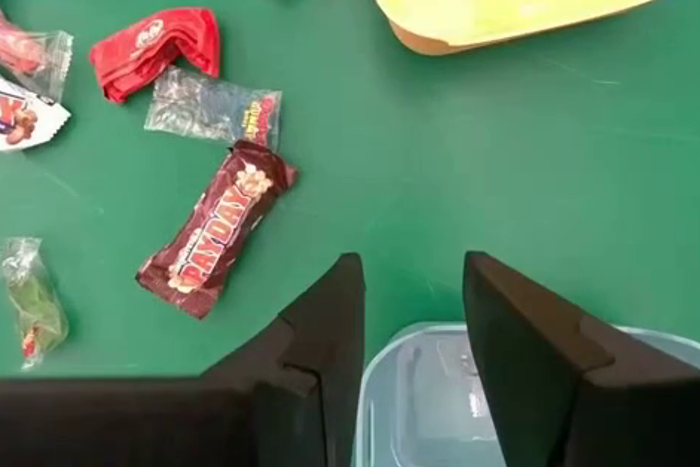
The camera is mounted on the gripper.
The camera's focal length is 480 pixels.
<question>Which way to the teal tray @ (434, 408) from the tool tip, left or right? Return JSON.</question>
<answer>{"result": "right"}</answer>
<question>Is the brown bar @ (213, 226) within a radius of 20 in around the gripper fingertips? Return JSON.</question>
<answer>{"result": true}</answer>
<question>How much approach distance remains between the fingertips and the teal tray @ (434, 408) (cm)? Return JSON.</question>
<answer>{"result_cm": 10.3}</answer>
